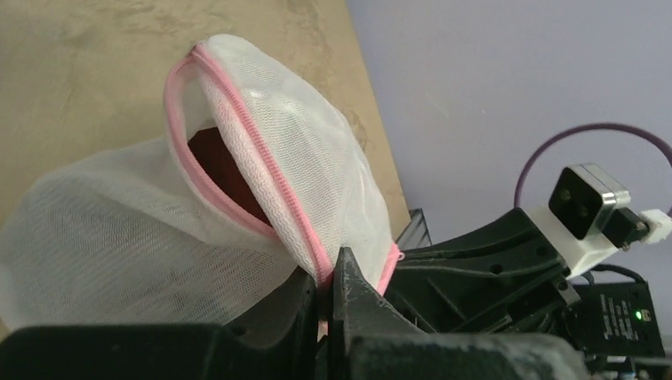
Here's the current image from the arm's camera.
Query: What's the depth of pixel [649, 172] in this frame in inches?
Result: approx. 22 in
Query: Quick check: how far is pixel [89, 127] from pixel [649, 172] in inches?
Result: approx. 28 in
Query: From the camera, how far is pixel [644, 73] in inches?
Result: approx. 20 in
Query: depth from camera for pixel [89, 127]
(Unit: inches)
Result: approx. 11 in
